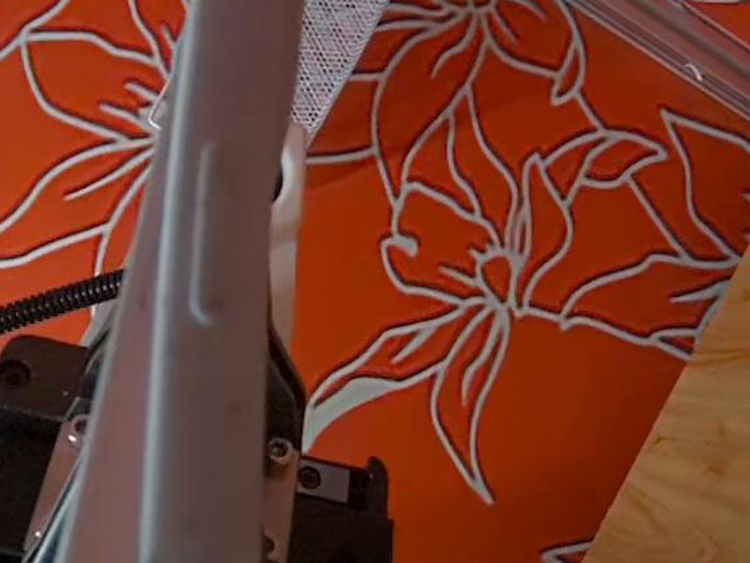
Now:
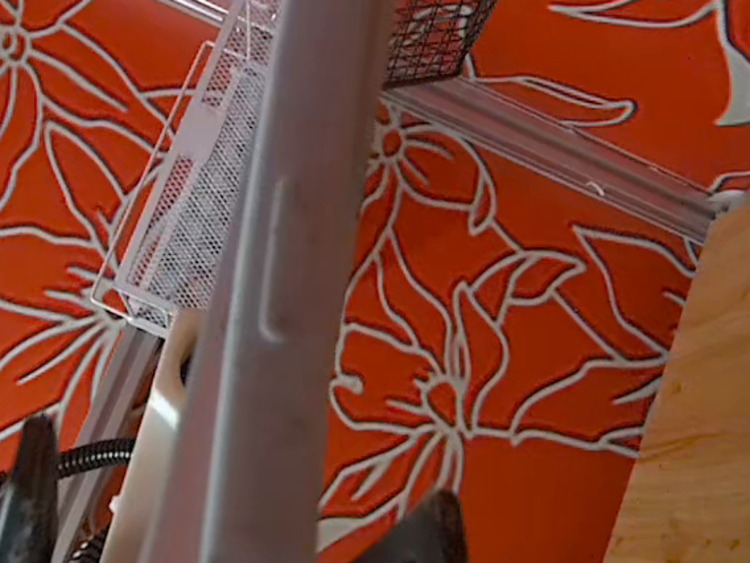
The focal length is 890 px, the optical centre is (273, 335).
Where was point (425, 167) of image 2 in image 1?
[516, 23]
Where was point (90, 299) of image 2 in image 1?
[147, 119]
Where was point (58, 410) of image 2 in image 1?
[105, 232]
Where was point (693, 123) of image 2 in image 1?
out of view
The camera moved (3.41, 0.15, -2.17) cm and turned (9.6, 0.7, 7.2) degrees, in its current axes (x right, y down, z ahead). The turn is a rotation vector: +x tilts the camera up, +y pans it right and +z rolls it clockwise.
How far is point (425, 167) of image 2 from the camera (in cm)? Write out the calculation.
In image 1: (516, 23)
Lens distortion: small, but non-square pixels can throw off triangulation
Depth by eye ≈ 82.7 cm
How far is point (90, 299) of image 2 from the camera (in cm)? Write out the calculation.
In image 1: (147, 119)
Lens distortion: small, but non-square pixels can throw off triangulation
Depth by eye ≈ 79.0 cm
